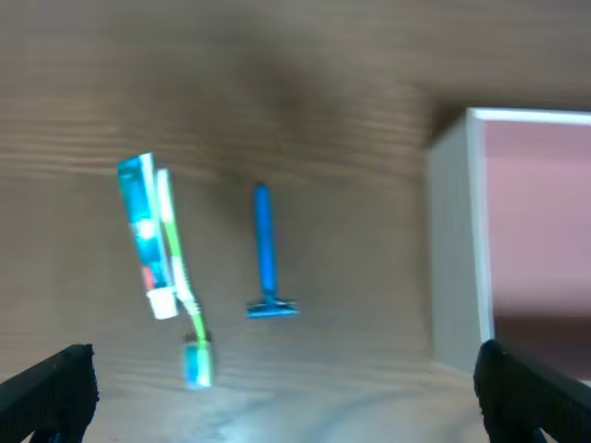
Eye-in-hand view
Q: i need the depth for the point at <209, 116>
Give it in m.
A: Approx. 0.373 m.
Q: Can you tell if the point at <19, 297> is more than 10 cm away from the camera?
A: Yes.
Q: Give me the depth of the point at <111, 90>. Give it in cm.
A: Approx. 36.8 cm.
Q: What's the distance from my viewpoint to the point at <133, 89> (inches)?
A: Approx. 14.6 in.
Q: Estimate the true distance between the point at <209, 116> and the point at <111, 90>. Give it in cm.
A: Approx. 9.7 cm.
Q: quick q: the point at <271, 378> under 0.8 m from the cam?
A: Yes.
